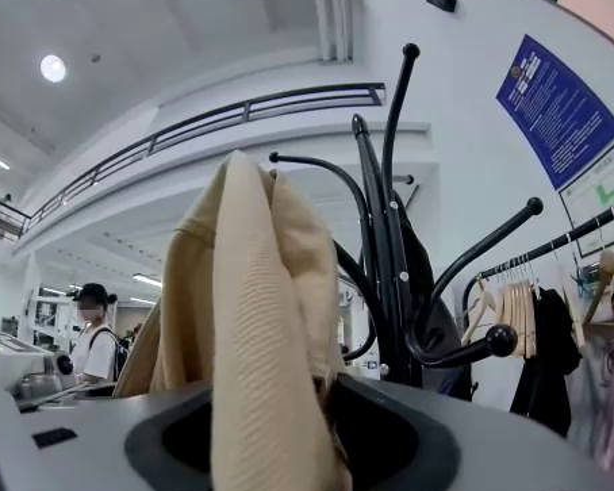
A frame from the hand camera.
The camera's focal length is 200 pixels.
The distance from the camera to point 356,152 comes out to 50.9 inches.
The range from the camera to the rack @ 392,222 is 9.9 inches.
The distance between the lens and point 379,276 is 9.4 inches.
Seen from the camera, point 342,188 lies at a depth of 59.6 inches.
Point 352,356 appears at a camera distance of 8.8 inches.
